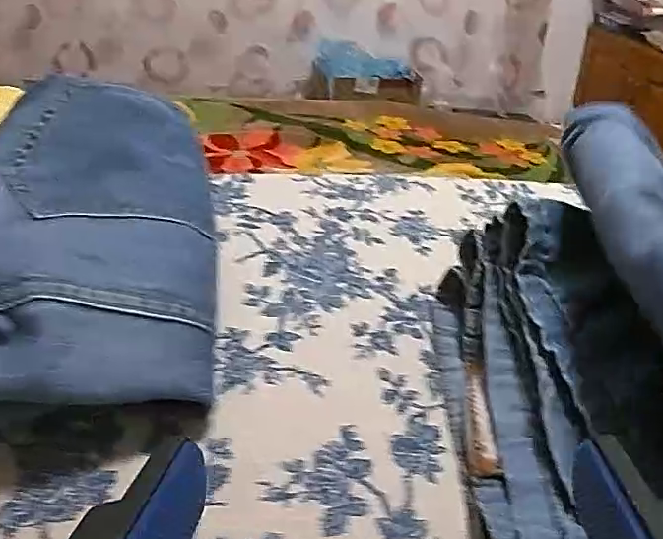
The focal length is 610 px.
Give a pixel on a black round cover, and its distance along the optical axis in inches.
I don't see a black round cover.
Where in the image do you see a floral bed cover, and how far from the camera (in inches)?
(x=325, y=480), 8.9 in
